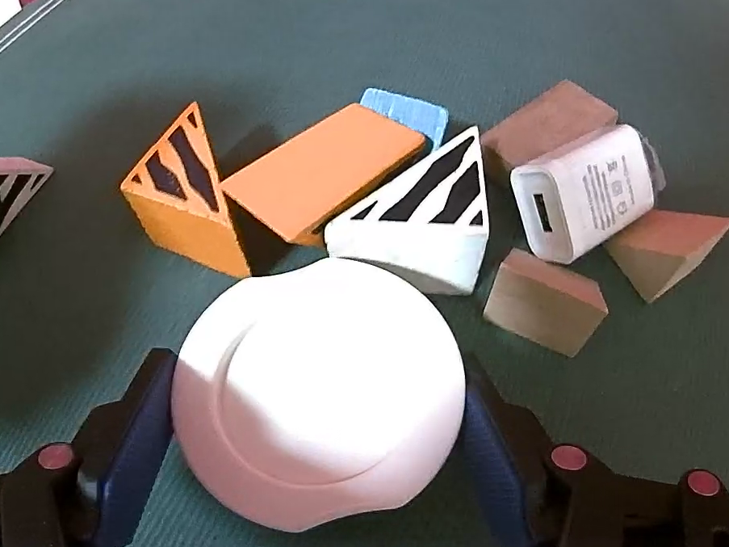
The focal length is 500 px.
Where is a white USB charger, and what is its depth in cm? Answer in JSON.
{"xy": [582, 196], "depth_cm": 12.5}
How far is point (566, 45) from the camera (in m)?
0.216
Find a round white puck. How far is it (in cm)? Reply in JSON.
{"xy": [321, 398], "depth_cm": 10.5}
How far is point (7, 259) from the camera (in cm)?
16.9
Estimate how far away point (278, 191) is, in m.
0.133
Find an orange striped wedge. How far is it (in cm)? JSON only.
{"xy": [188, 196], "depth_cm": 13.6}
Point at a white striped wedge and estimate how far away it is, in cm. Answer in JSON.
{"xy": [425, 220], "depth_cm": 12.1}
